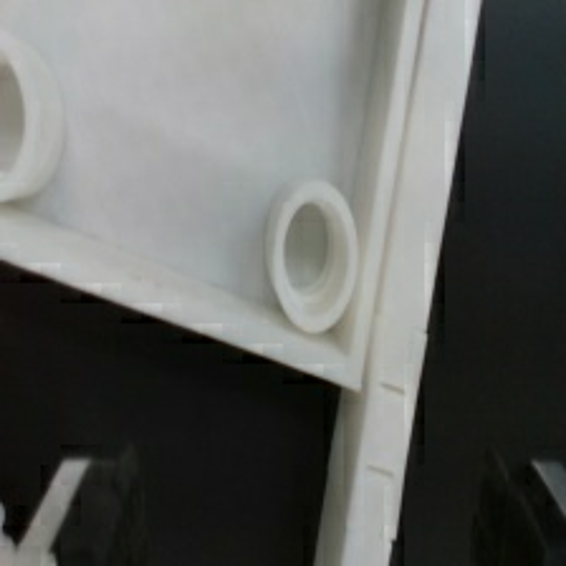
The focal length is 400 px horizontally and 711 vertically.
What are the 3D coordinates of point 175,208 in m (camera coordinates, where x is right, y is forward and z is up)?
(-0.047, 0.167, 0.017)

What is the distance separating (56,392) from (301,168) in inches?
4.60

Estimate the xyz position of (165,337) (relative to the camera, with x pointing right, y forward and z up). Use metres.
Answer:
(-0.053, 0.173, -0.014)

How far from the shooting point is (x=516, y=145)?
0.190 meters

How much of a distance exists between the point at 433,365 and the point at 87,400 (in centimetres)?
15.7

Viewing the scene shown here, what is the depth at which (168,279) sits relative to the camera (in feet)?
0.516

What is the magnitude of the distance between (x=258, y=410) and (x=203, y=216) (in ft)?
0.182

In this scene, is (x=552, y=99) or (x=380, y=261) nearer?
(x=380, y=261)

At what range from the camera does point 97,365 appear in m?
0.170

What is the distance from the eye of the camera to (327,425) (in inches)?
7.43

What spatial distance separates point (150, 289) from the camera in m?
0.145

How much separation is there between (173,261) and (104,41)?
55 mm

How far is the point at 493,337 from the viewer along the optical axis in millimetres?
197

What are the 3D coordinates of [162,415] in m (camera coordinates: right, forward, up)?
(-0.055, 0.176, -0.034)

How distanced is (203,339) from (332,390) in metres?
0.061

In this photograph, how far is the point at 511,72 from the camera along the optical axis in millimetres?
186

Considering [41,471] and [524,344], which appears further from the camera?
[524,344]

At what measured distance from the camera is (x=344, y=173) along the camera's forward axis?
0.576 ft

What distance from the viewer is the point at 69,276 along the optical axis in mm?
139

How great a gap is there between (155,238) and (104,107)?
35mm
